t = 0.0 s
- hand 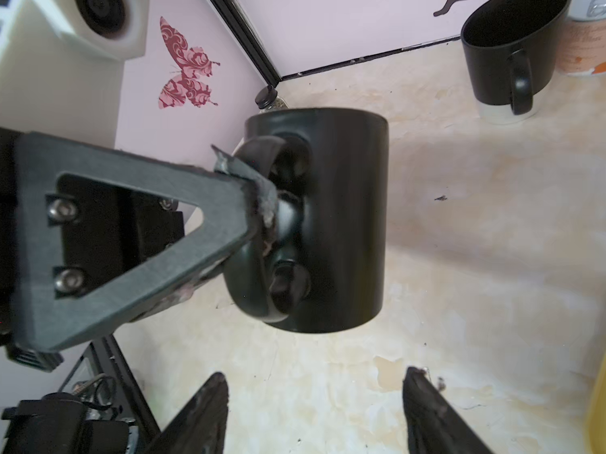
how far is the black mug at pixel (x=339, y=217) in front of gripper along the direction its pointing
5.0 cm.
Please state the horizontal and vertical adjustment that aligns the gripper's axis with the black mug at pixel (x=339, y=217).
1.3 cm to the right and 3.7 cm up.
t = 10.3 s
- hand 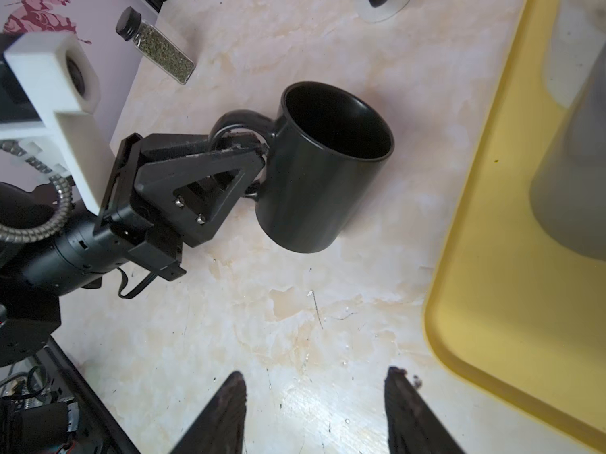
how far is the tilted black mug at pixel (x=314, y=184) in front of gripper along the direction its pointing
10.5 cm.
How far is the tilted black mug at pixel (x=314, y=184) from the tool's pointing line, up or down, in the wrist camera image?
3.3 cm up.
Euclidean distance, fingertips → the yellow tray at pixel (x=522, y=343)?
15.8 cm.
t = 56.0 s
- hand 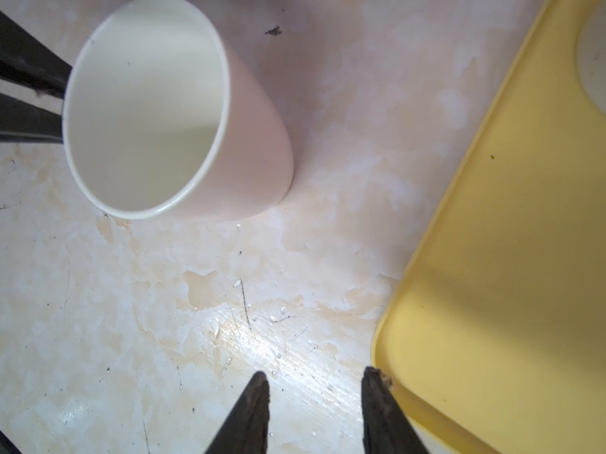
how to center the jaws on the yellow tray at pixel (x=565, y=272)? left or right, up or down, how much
13.8 cm to the right and 0.2 cm up.
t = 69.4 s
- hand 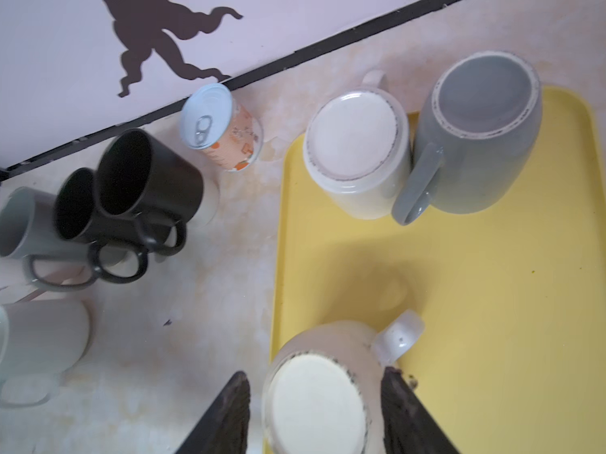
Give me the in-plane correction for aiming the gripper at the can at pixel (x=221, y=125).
9.3 cm to the left and 5.0 cm up.
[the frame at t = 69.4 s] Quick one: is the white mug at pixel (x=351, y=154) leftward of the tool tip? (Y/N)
N.
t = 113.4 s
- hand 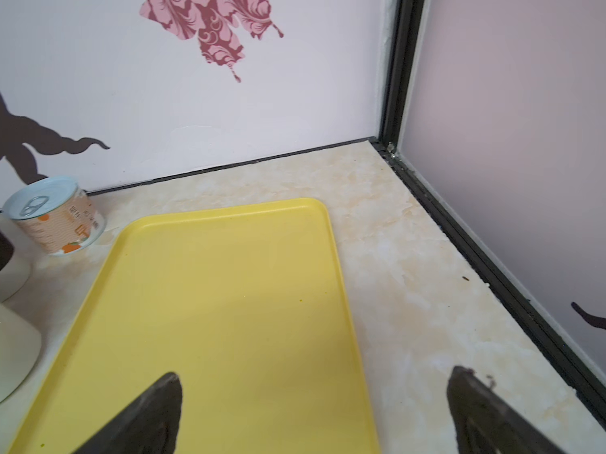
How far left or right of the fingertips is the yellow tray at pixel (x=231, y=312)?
8.1 cm to the left.
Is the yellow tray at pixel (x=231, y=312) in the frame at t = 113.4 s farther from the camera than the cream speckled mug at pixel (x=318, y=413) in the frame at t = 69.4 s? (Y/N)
Y.
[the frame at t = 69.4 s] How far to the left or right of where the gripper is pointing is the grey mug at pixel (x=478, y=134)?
9.4 cm to the right.
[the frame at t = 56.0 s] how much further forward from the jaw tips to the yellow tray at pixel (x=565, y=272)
5.8 cm.
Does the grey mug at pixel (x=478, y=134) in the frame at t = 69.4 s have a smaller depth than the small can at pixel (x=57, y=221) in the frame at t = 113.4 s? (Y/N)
Y.
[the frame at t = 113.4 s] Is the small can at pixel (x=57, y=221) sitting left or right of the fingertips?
Left.
